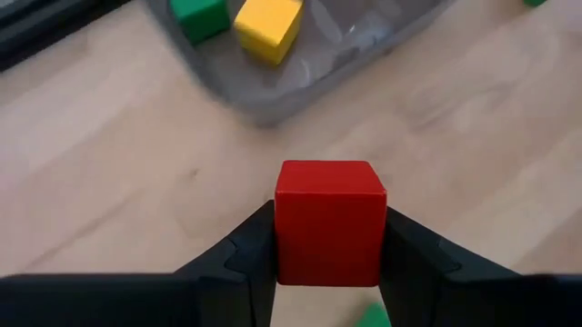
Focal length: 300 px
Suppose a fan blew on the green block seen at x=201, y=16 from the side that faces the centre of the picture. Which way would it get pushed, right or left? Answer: left
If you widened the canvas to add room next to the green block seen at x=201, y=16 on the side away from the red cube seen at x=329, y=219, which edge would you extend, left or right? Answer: left
